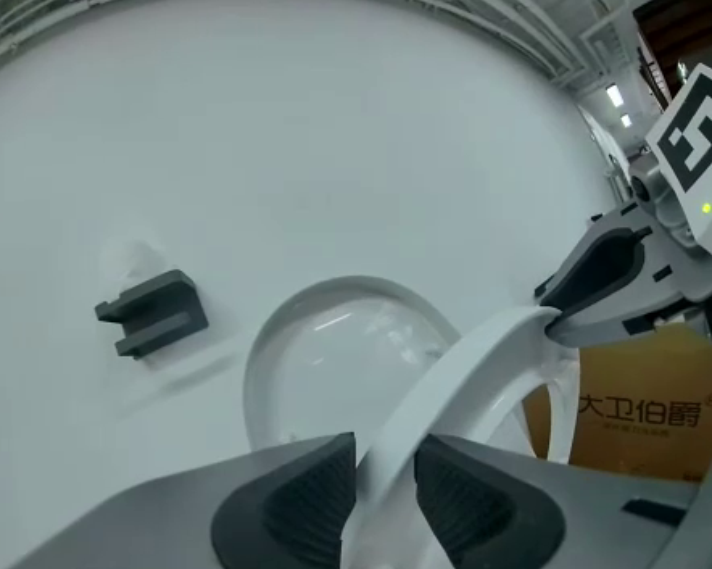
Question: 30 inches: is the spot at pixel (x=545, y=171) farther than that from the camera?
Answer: Yes

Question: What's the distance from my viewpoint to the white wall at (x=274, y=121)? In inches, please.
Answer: 23.8 inches

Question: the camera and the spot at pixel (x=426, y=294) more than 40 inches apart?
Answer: No

